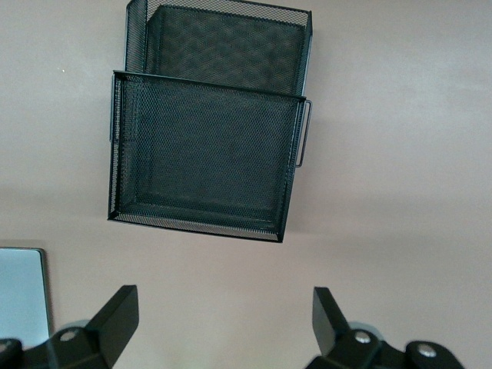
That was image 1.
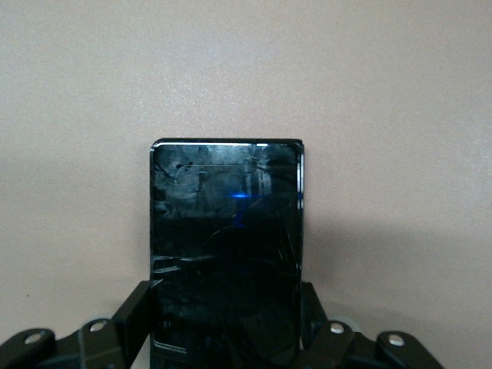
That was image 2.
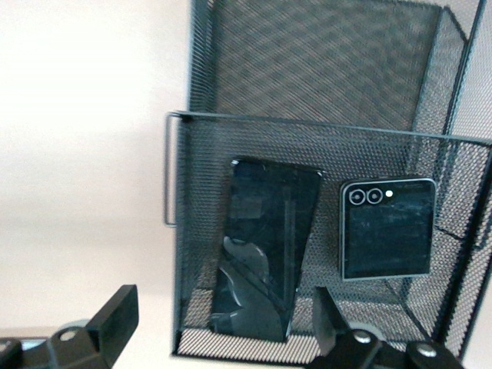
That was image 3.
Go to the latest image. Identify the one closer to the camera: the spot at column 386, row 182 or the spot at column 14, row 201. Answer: Looks like the spot at column 386, row 182.
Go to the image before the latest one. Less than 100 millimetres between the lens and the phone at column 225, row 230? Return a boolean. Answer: False
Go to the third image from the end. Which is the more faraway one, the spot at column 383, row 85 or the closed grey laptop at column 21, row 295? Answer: The closed grey laptop at column 21, row 295 lies farther out.
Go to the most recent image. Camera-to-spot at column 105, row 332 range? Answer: It's 116 millimetres away.
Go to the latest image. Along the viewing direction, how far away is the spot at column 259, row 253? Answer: It's 243 millimetres away.
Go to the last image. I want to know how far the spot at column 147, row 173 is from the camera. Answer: Around 363 millimetres.
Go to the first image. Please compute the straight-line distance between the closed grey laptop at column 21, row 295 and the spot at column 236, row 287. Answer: Just about 438 millimetres.
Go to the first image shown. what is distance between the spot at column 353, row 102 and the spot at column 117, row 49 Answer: I get 420 millimetres.
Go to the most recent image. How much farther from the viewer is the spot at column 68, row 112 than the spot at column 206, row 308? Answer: Just about 86 millimetres.
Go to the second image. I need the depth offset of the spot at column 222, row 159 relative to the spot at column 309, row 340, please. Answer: Just about 21 millimetres.
